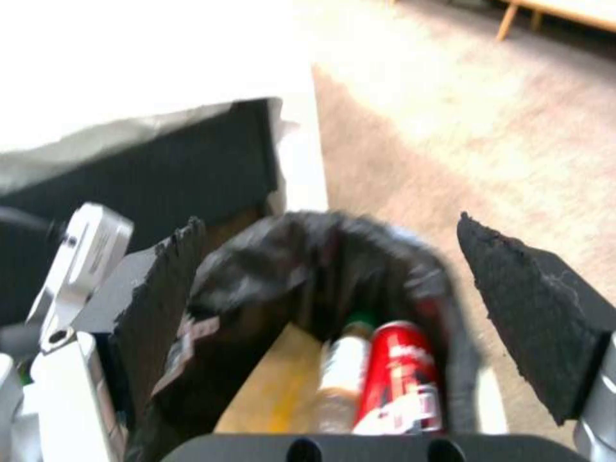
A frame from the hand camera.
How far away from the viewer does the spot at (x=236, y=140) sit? 20.0 inches
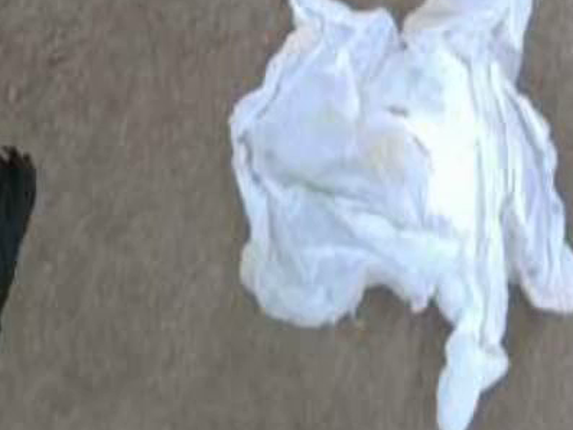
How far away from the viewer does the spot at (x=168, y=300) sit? 9.4 inches
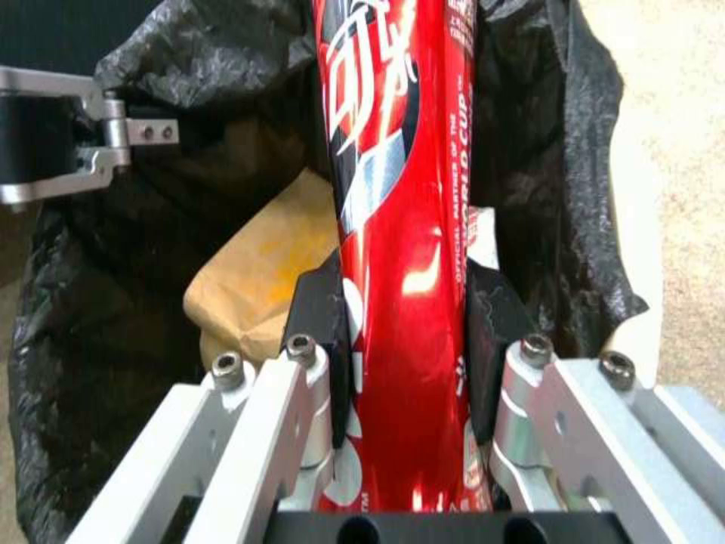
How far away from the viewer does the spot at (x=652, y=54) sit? 27.8 inches
